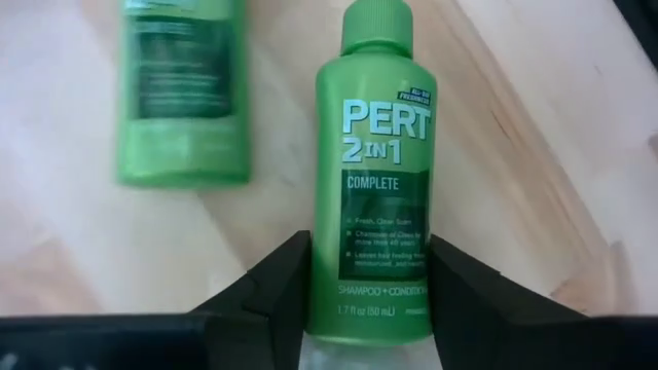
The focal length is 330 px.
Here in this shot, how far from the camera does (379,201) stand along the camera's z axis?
0.086 m

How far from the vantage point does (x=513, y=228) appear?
5.11 inches

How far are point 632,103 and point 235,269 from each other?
17.7 cm

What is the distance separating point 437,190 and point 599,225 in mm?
72

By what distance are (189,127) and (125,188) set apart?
1.58 inches

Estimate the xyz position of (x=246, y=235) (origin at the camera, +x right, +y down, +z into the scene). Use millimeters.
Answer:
(-30, 17, 115)

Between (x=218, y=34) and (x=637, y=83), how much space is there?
173mm

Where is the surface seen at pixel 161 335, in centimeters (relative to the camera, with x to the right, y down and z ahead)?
(-1.8, 1.6, 3.5)

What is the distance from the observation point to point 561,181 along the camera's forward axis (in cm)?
13.5

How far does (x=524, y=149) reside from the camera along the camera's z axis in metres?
0.133

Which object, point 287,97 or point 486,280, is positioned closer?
point 486,280

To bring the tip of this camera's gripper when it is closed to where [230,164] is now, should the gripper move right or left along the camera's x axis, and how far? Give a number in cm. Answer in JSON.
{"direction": "left", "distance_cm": 3.8}

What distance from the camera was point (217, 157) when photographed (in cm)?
9.0

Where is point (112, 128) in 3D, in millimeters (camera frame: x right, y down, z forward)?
(-74, -20, 111)

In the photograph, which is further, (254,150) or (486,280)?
(254,150)

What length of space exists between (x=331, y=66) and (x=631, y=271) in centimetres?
14.8

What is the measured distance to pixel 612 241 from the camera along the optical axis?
0.136 meters

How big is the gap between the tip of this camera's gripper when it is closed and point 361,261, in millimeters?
24

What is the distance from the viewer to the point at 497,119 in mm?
132

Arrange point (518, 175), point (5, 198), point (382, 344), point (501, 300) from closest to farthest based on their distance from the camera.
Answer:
point (501, 300), point (382, 344), point (5, 198), point (518, 175)

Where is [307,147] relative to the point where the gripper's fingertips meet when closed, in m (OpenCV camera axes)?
(-0.019, -0.034, 0.011)

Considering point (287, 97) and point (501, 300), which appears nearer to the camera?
point (501, 300)

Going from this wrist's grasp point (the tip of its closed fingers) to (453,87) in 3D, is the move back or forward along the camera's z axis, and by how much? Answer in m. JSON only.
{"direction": "forward", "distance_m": 0.021}

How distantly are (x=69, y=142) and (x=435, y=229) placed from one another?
0.131 meters

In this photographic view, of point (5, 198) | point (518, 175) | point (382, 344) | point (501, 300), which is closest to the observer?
point (501, 300)

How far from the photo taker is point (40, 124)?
10.8 centimetres

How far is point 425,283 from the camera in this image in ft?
0.297
